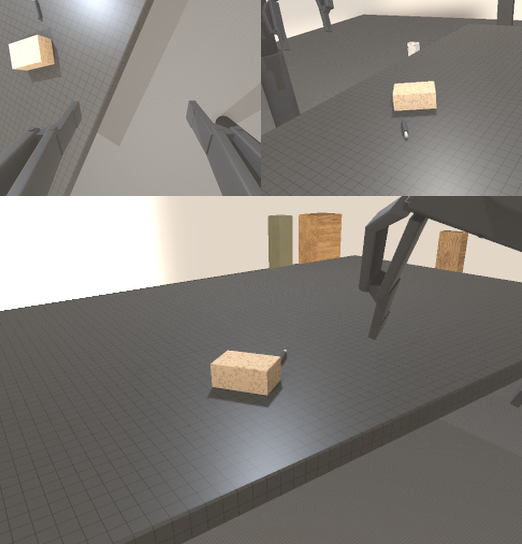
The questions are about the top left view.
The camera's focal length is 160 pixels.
- Along the viewing direction, how far away is the box at <31, 53>, in cm? A rough figure will do. Return JSON.
- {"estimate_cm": 30}
- Give me the direct distance from point <121, 120> to the box at <31, 53>. Give it in cm. A rough figure will do. Return JSON.
- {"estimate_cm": 100}
- What is the depth value of point <223, 69>, in cm? A rough figure will do. Return JSON.
- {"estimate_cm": 101}
- Could you estimate how far point <121, 120> is from the camera, in cm? A rough figure will do. Return JSON.
- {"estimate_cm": 126}
- Which of point <251, 96> and point <80, 69> is at the front, depth-wise? Return JSON.
- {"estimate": "point <80, 69>"}
- I want to know how far point <170, 191> is from the camera. Give it in cm. A rough figure will do. Return JSON.
- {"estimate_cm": 118}
- How far into the scene is point <184, 152>, counting from the camera, in cm? A rough figure will do. Return JSON.
- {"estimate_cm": 113}
